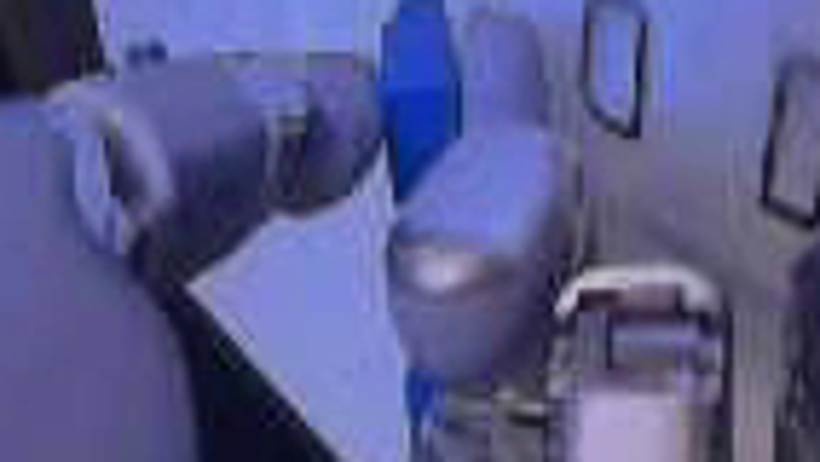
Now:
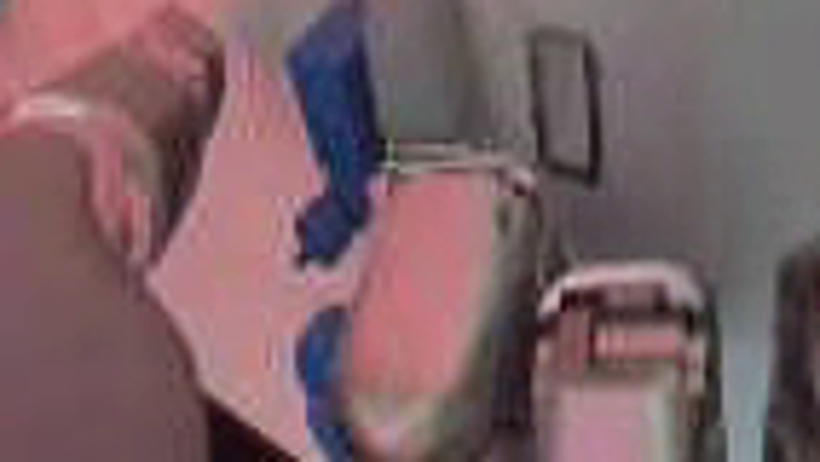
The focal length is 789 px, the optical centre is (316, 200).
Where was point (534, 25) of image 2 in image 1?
[790, 53]
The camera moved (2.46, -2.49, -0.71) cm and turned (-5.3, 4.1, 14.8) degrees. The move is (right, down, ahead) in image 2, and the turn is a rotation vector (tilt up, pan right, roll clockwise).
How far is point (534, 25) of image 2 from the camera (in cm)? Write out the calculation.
Same point in image 1: (790, 53)
Lens distortion: too large to triangulate
Depth ≈ 12.4 cm
